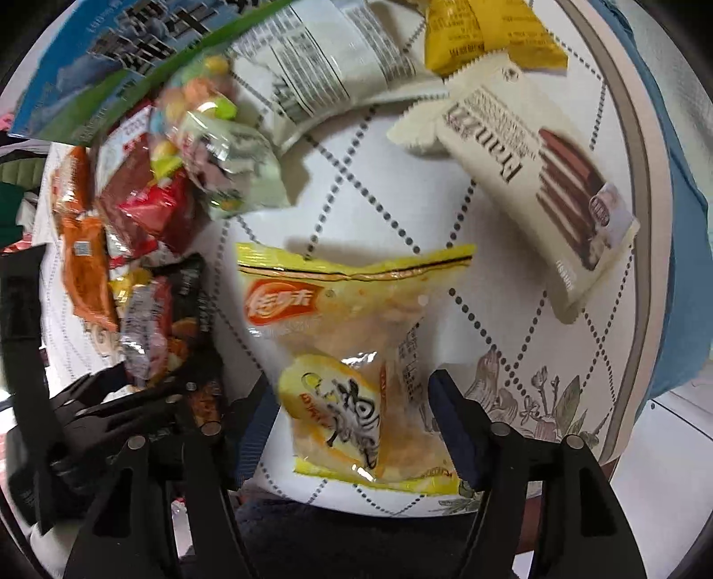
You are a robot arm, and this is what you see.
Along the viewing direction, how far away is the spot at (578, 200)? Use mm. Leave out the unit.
80
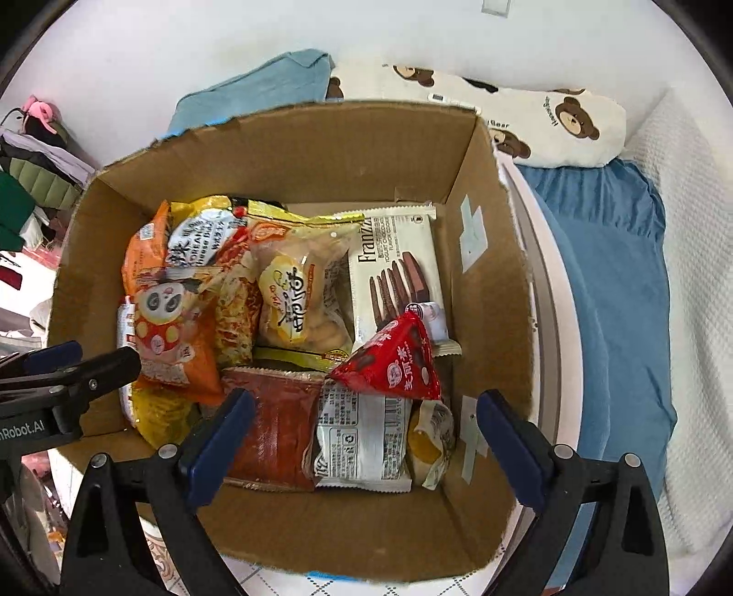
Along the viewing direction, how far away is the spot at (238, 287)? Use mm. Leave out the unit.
198
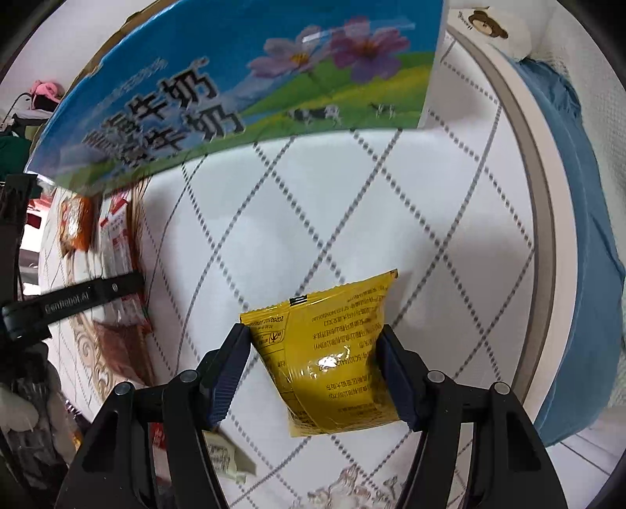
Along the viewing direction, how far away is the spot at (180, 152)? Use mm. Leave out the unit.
148
